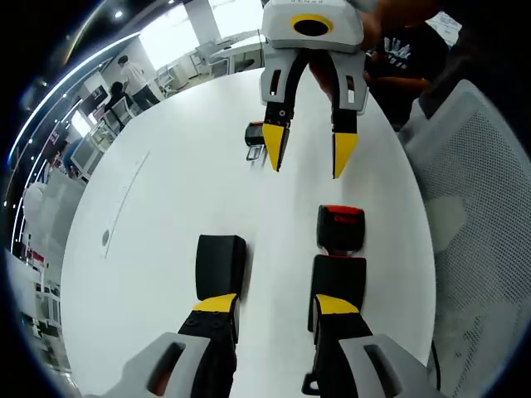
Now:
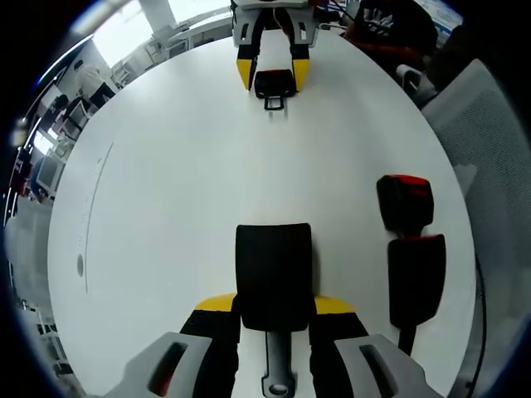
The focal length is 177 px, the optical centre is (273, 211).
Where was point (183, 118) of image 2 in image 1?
[202, 146]
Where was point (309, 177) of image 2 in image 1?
[269, 201]
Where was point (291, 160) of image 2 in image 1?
[261, 188]
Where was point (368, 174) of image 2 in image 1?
[317, 204]
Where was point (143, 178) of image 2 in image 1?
[167, 184]
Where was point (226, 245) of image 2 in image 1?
hidden
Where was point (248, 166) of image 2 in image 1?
[233, 189]
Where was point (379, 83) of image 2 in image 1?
[366, 123]
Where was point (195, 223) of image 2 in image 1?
[192, 220]
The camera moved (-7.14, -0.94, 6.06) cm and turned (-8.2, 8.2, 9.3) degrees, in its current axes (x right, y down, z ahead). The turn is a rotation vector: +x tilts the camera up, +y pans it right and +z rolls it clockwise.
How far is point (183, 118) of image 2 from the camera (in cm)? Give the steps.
Same point in image 1: (202, 146)
Lens distortion: too large to triangulate
Estimated depth ≈ 19.8 cm
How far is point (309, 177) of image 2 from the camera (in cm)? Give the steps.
Same point in image 1: (269, 201)
Lens distortion: small
Corrected for the turn = (269, 201) rotated by (8.2, -8.2, -9.3) degrees = (239, 178)
Shift in x = 239 - 309 = -70 px
Pixels from centre = 239 - 273 = -34 px
Depth = (focal length × move right - pixels from centre × move ahead) / shift = (177 × (-7.14) - (-34) × 6.06) / (-70) = (-1263.78 - (-206.04)) / (-70) = -1057.74 / (-70) = 15.1 cm
